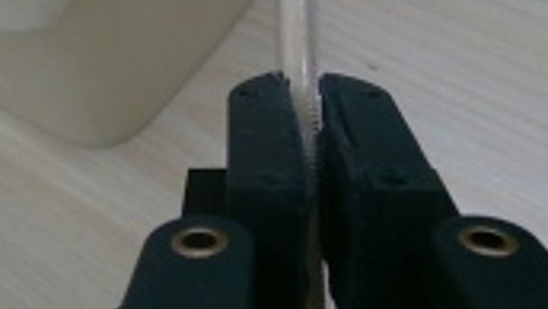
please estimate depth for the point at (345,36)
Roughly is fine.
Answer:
The photo places the point at (345,36) at a depth of 11 inches.
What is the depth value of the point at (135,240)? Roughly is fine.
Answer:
Looking through the camera, the point at (135,240) is about 10 inches away.
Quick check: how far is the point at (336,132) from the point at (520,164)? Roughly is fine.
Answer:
The straight-line distance between the point at (336,132) and the point at (520,164) is 8 inches.
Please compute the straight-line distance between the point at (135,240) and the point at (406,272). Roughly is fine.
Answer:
The estimated distance from the point at (406,272) to the point at (135,240) is 7 inches.
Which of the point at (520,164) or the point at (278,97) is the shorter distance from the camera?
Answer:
Of the point at (520,164) and the point at (278,97), the lower depth value goes to the point at (278,97).
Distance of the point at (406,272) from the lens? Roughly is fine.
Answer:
Looking through the camera, the point at (406,272) is about 3 inches away.
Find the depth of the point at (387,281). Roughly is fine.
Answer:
The point at (387,281) appears at a camera distance of 3 inches.
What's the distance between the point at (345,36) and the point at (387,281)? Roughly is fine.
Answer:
A string stretched from the point at (345,36) to the point at (387,281) would measure 9 inches.
